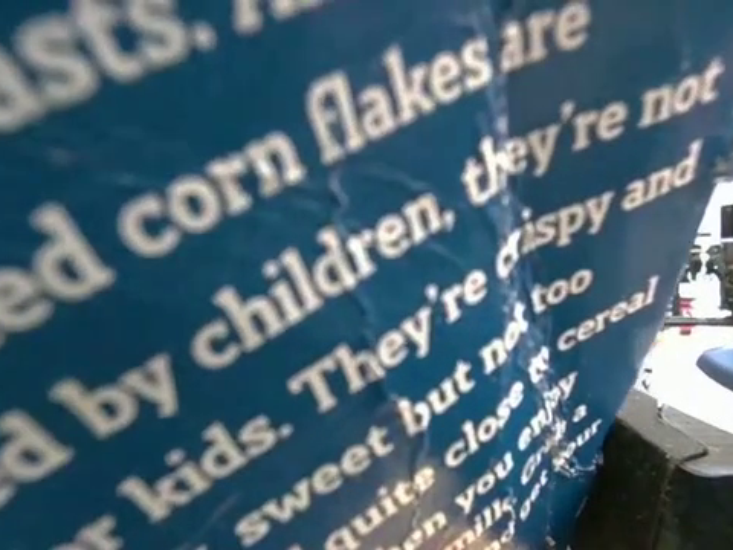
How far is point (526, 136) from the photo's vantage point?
51mm

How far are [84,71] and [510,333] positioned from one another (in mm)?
49

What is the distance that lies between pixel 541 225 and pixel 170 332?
0.134ft

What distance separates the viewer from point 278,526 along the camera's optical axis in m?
0.052

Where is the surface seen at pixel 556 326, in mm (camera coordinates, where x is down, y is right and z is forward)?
(7, 24, 64)

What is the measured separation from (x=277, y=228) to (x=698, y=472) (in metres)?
0.053

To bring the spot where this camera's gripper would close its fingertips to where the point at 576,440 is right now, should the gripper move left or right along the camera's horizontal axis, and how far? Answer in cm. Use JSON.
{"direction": "right", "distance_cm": 2.1}

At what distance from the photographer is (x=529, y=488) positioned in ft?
0.227

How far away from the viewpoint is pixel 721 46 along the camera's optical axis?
0.052 metres

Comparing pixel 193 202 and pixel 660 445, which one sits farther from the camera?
pixel 660 445

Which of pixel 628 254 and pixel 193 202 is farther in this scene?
pixel 628 254

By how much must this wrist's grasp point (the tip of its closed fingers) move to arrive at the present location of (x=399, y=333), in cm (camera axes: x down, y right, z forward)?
(-1.4, -0.6, -5.7)

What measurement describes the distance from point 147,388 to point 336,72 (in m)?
0.031

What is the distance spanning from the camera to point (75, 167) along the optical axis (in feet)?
0.120

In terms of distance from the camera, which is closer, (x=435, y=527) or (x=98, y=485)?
(x=98, y=485)

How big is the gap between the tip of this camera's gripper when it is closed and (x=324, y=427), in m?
0.061

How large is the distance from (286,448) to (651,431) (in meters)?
0.049

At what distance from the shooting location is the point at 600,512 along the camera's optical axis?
71 millimetres

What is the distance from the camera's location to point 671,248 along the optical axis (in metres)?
0.063

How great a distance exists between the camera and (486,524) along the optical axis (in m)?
0.066

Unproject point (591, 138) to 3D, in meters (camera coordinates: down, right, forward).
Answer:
(-0.015, 0.024, 0.054)

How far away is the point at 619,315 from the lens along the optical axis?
0.216 ft

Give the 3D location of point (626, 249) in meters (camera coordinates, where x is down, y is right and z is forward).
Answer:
(-0.003, 0.032, 0.062)

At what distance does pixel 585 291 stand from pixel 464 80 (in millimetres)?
32
